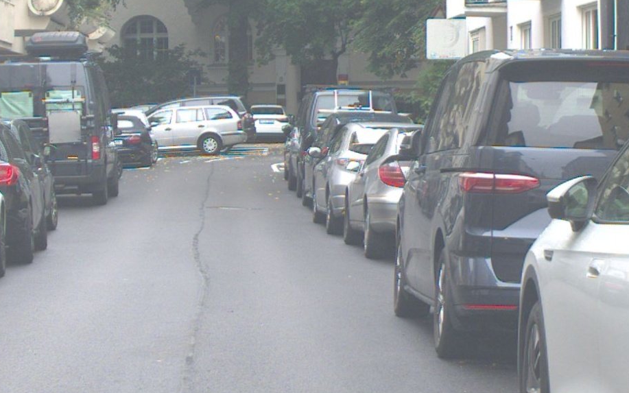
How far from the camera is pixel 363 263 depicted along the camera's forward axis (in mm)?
24489

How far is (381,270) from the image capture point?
925 inches

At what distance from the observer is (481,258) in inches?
546

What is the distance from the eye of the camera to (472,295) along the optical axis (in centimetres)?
1391

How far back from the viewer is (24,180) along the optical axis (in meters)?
22.9
